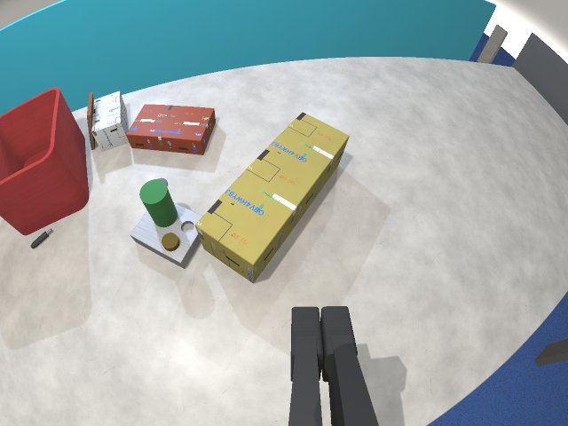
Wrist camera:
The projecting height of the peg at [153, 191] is 5.9 centimeters.
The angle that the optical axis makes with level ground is 60°.
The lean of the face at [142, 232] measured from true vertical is 90°.
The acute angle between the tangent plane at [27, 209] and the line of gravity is 0°.
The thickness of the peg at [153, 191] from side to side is 3.5 centimeters.
